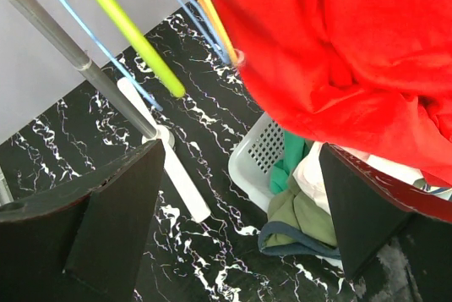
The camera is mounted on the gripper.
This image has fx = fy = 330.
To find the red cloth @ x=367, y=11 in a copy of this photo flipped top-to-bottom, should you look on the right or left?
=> right
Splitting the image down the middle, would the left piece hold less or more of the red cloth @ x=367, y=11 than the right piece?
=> less
